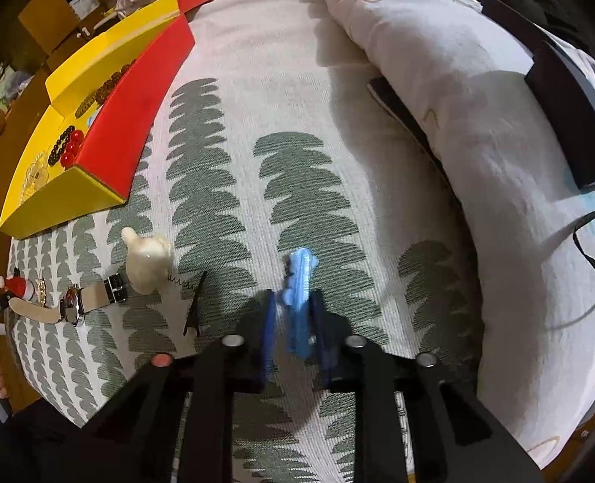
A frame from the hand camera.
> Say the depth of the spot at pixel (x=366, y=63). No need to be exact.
About 17cm
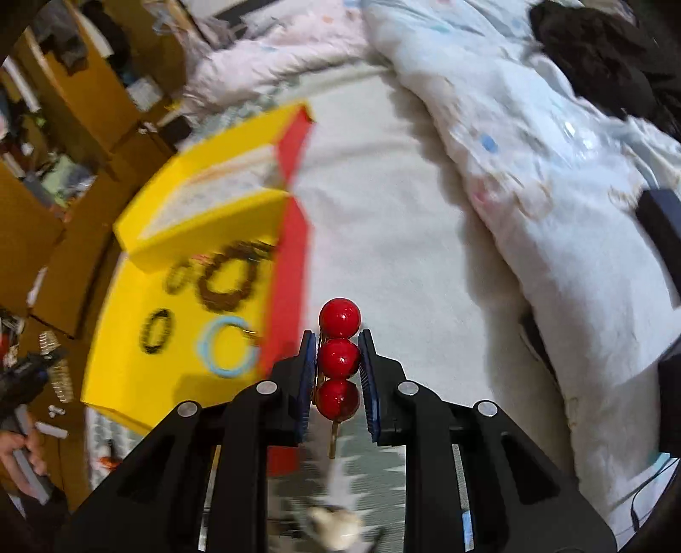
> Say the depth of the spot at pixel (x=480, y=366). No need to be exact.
About 18cm
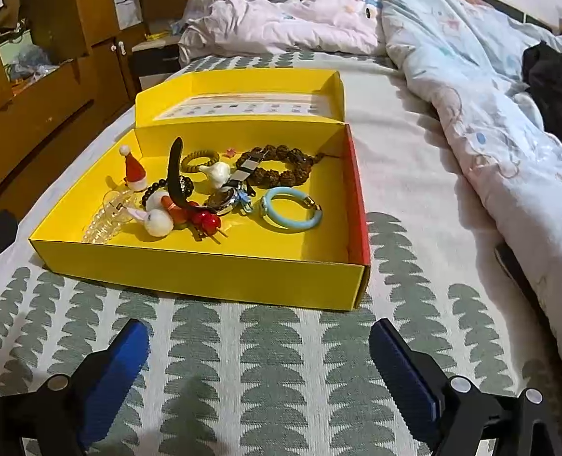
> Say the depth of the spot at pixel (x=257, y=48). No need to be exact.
About 81cm
